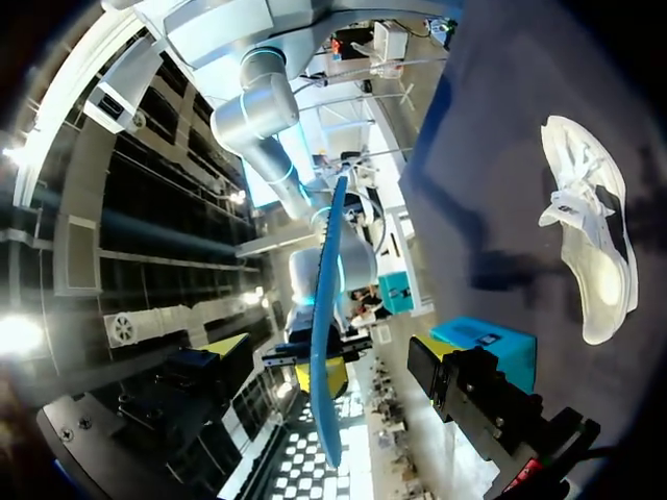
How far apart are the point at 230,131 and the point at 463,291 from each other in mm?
786

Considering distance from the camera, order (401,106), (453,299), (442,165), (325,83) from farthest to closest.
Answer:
(325,83) > (401,106) > (453,299) > (442,165)

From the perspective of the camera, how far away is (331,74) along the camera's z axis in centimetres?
219.7

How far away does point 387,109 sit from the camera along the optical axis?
8.270ft

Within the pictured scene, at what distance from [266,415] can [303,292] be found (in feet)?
31.01

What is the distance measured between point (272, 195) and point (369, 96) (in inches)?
91.16

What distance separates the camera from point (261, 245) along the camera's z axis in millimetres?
7453

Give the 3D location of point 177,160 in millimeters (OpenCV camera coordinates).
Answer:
(-4278, -2626, 4620)

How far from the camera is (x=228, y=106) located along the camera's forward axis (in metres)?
0.34

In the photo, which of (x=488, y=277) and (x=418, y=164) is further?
(x=418, y=164)

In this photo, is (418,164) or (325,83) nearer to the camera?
(418,164)

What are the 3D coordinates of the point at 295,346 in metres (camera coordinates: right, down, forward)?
(-0.045, 0.115, 0.259)

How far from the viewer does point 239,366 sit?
3.52 inches

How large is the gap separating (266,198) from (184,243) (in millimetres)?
4493

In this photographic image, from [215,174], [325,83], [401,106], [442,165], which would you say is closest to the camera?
[442,165]

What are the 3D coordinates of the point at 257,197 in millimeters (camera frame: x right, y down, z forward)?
(-714, -562, 2008)

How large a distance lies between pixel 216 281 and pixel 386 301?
605.0 centimetres

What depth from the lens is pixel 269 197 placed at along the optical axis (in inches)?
79.40

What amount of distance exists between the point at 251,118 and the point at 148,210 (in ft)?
17.96

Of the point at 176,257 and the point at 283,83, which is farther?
the point at 176,257

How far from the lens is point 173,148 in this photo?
437.8 cm

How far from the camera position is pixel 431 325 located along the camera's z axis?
11.232 ft

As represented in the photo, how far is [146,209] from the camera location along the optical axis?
3.73 meters
